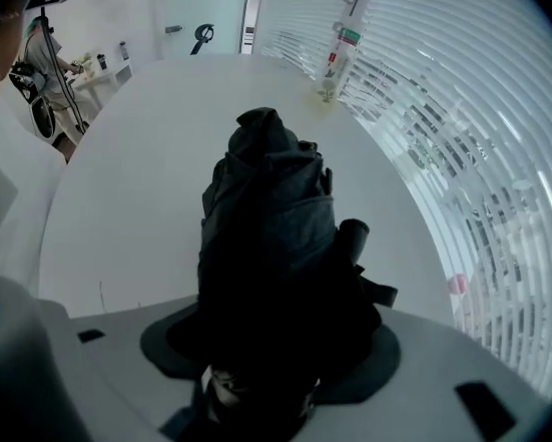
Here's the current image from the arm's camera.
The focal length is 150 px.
distance from camera to point (391, 266) (metres) = 0.155
point (235, 94) z distance from camera (metres) = 0.239
the folded black umbrella at pixel (268, 225) depth from viewpoint (metres) = 0.081
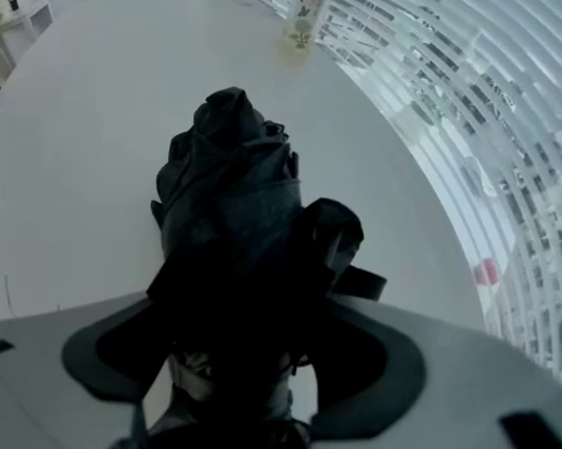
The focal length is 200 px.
distance from camera to the table at pixel (80, 95) (metres) = 0.133
the umbrella at pixel (231, 195) z distance from camera (metres) = 0.076
point (367, 132) depth from viewpoint (metres) = 0.245
